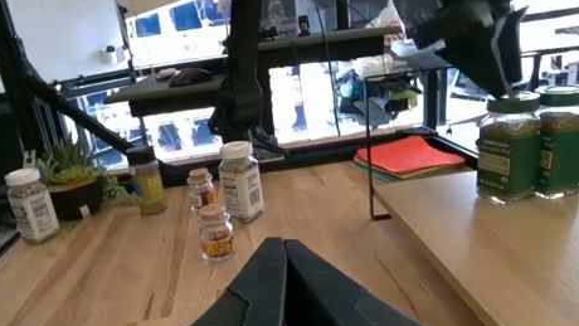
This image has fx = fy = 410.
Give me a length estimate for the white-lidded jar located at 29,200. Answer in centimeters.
Best guess, 11.1cm.
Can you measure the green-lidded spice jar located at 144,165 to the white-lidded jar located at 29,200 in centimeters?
The distance is about 17.1cm.
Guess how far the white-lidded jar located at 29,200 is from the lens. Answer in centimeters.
Roughly 58.4cm from the viewpoint.
